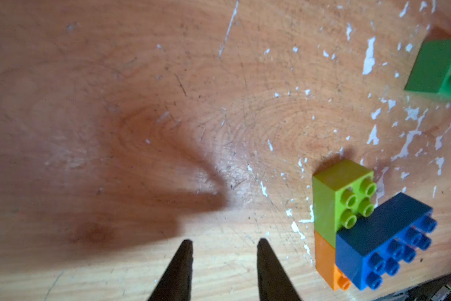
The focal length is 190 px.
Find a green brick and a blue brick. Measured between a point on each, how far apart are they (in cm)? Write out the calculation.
Green brick: pixel (344, 185), depth: about 11.8 cm
Blue brick: pixel (383, 238), depth: about 11.9 cm
Offset in the image plane: about 4.0 cm
Depth offset = 11.9 - 11.8 = 0.1 cm
Total distance = sqrt(offset in the image plane^2 + depth offset^2) = sqrt(4.0^2 + 0.1^2) = 4.0 cm
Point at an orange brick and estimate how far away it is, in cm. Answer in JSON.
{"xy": [333, 276], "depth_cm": 14.6}
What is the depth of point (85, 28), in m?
0.065
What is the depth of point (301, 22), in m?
0.093
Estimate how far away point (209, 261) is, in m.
0.120
